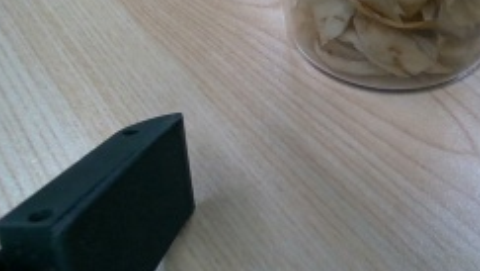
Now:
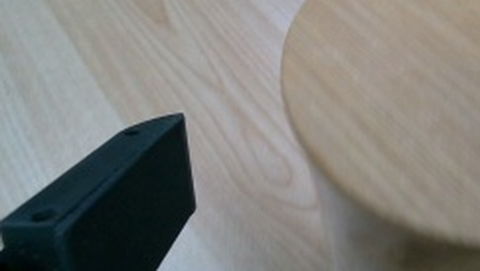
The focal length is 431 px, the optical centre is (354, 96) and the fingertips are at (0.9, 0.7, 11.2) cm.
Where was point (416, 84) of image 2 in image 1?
out of view
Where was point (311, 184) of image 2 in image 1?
out of view
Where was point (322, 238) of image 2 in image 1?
[284, 29]
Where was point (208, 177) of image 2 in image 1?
out of view
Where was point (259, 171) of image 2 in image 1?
out of view
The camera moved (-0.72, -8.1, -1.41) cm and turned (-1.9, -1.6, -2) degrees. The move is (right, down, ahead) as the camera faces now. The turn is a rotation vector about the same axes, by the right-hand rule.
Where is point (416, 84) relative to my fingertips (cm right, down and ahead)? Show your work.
Match in image 1: out of view, so can't triangulate
Depth ≈ 8.9 cm
Right of the camera = (x − centre x) × depth ÷ focal length = (416 − 354) × 8.9 ÷ 431 = 1.3 cm
Down from the camera = (y − centre y) × depth ÷ focal length = (84 − 96) × 8.9 ÷ 431 = -0.2 cm
From the fingertips = (right, down, depth) − fingertips = (1.3, -0.2, 8.9) − (0.9, 0.7, 11.2) = (0.4, -0.9, -2.3) cm
Would closing now pinch that exact spot? maybe
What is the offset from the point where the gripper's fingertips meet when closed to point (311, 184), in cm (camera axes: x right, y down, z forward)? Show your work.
Match in image 1: out of view, so can't triangulate
Depth ≈ 17.1 cm
Right of the camera = (x − centre x) × depth ÷ focal length = (311 − 354) × 17.1 ÷ 431 = -1.7 cm
Down from the camera = (y − centre y) × depth ÷ focal length = (184 − 96) × 17.1 ÷ 431 = 3.5 cm
From the fingertips = (right, down, depth) − fingertips = (-1.7, 3.5, 17.1) − (0.9, 0.7, 11.2) = (-2.6, 2.8, 5.9) cm
Would closing now pinch that exact spot? no
